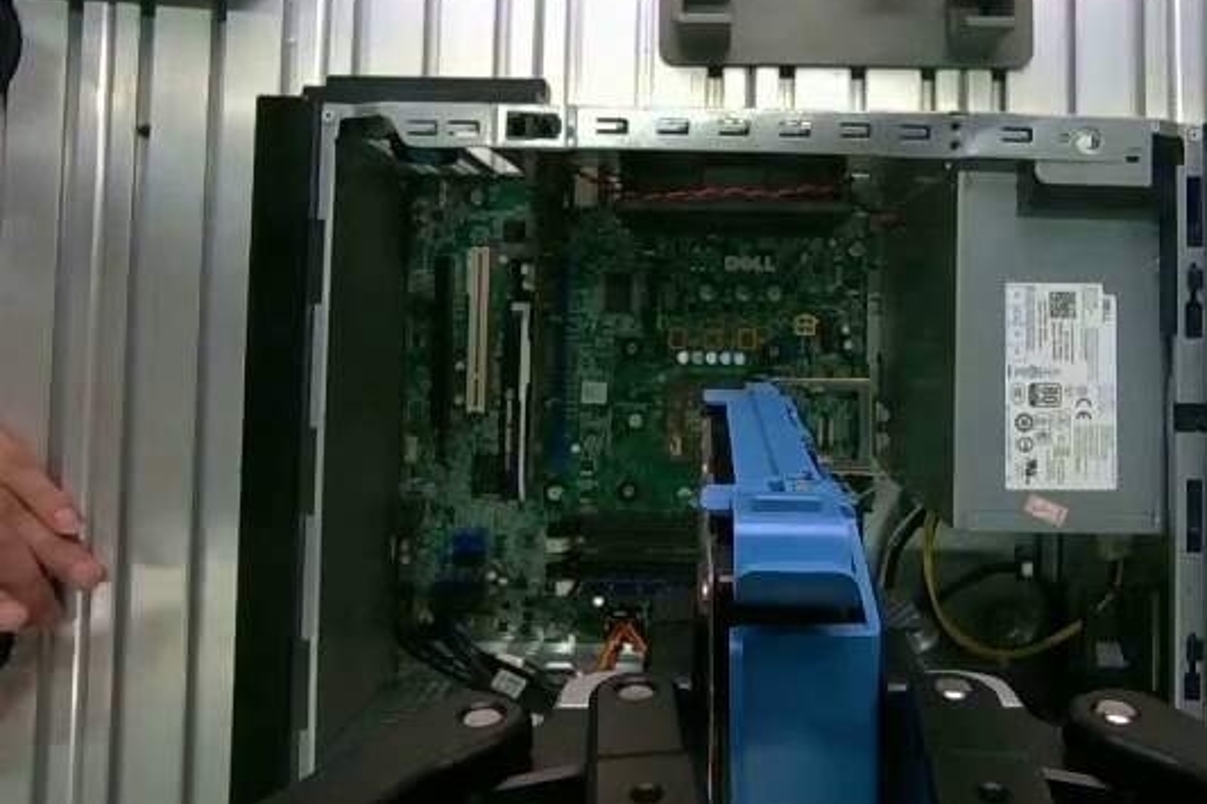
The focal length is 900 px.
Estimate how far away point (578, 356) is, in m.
0.48
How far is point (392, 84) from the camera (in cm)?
35.0
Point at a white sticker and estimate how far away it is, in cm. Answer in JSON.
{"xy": [1058, 324], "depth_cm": 33.9}
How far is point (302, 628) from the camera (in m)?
0.32
